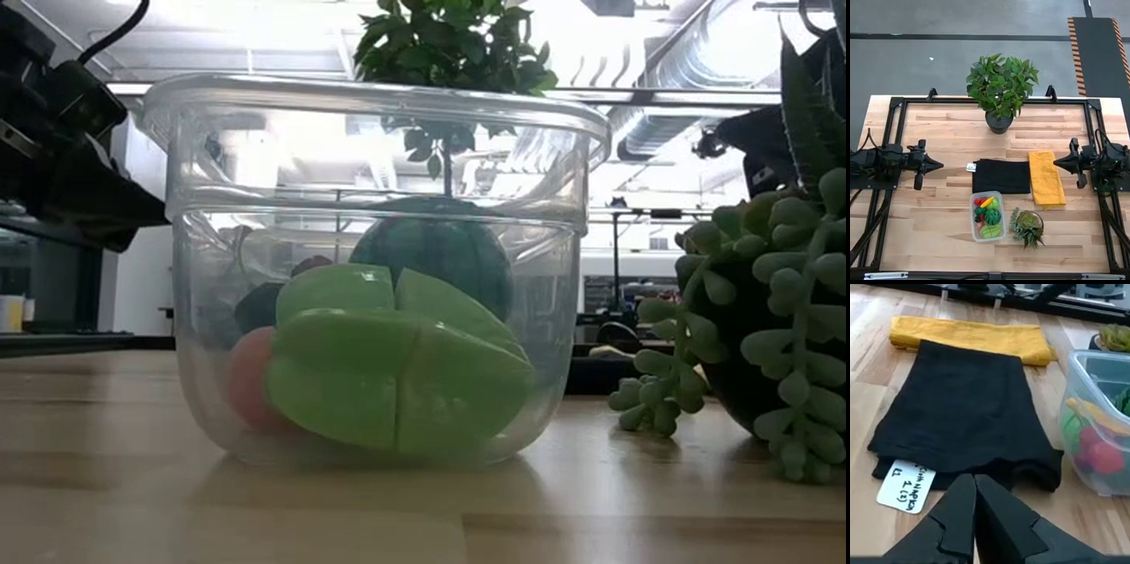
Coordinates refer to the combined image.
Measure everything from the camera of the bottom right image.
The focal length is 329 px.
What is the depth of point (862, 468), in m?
0.268
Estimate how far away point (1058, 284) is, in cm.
64.5
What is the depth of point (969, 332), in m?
0.514
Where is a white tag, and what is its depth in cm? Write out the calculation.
Pixel: (904, 487)
Edges: (884, 478), (926, 495)
Size in pixels = sqrt((926 - 884)**2 + (495 - 478)**2) = 45 px
Real size ~ 3.6 cm
Depth = focal length * real size / size in pixels = 329 * 3.6 / 45 = 26.3 cm
